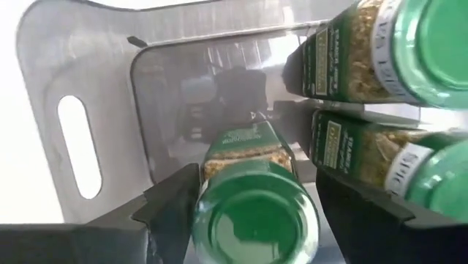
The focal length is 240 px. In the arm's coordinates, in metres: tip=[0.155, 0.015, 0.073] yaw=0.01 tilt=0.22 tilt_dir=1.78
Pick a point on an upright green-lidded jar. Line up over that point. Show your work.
Upright green-lidded jar: pixel (255, 219)
Going straight down, the gripper lands at: (260, 173)
Gap right in the picture: about -0.003 m
Gap up in the picture: about -0.003 m
Picture right, in the arm's axes = (cos(yaw), sin(yaw)) = (cos(0.01), sin(0.01)) = (1.000, 0.010)
Picture up, in the arm's axes = (-sin(yaw), cos(yaw)) = (-0.010, 1.000)
Move = gap right * picture right + gap up * picture up = -0.003 * (1.000, 0.010) + (-0.003) * (-0.010, 1.000) = (-0.003, -0.003) m
Target = tip + move = (0.155, 0.015) + (-0.003, -0.003) = (0.152, 0.012) m
Length of the move = sqrt((-0.003)^2 + (-0.003)^2) = 0.004 m
Lined up already (within 0.02 m)? 0.004 < 0.02, so yes
